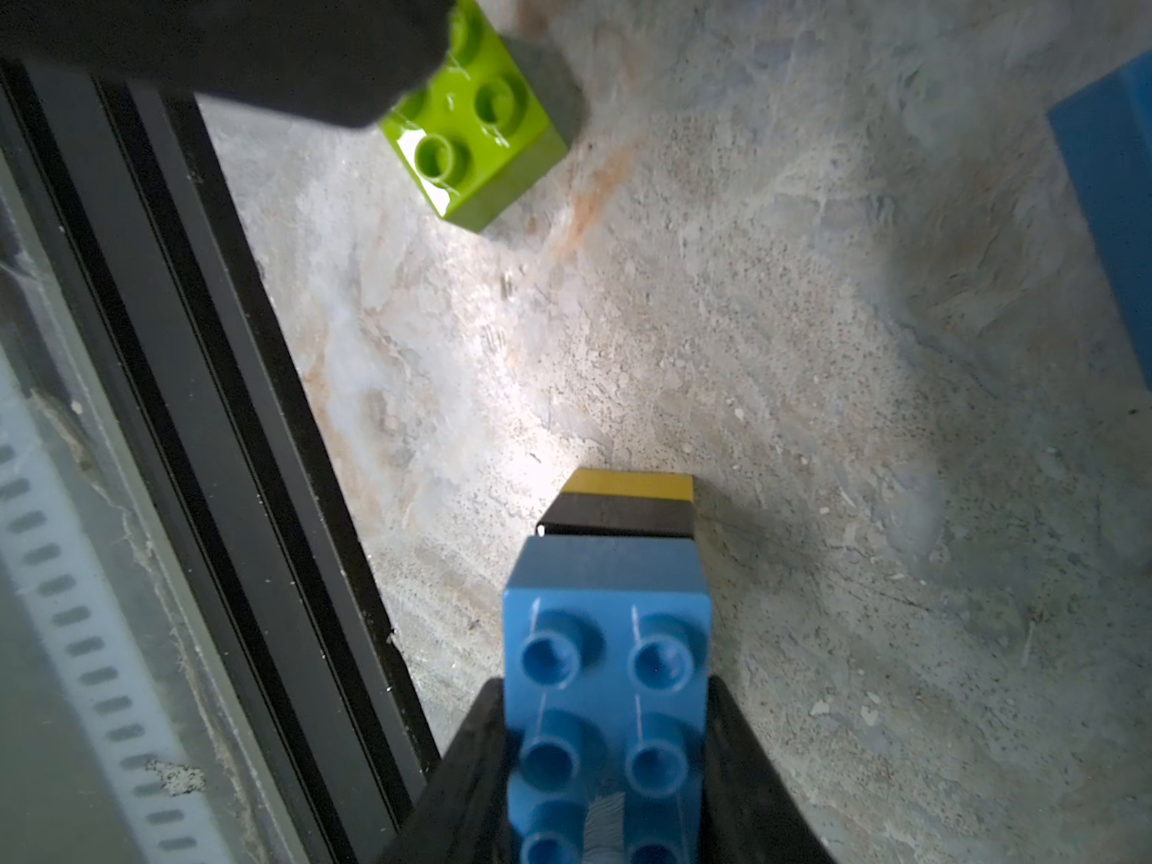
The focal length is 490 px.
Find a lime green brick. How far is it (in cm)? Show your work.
Location: (474, 136)
Opposite edges: (401, 157), (523, 77)
Size in pixels = √((523 - 401)² + (157 - 77)²) = 146 px
True size ≈ 3.0 cm
Distance from the camera = focal length · true size / size in pixels = 490 · 3.0 / 146 = 10.1 cm
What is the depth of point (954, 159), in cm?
10.4
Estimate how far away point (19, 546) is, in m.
0.167
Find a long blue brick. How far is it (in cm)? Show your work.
Location: (605, 602)
Opposite edges: (505, 699), (706, 699)
Size in pixels = 706 - 505 = 201 px
True size ≈ 3.2 cm
Distance from the camera = focal length · true size / size in pixels = 490 · 3.2 / 201 = 7.8 cm
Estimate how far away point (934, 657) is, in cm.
12.8
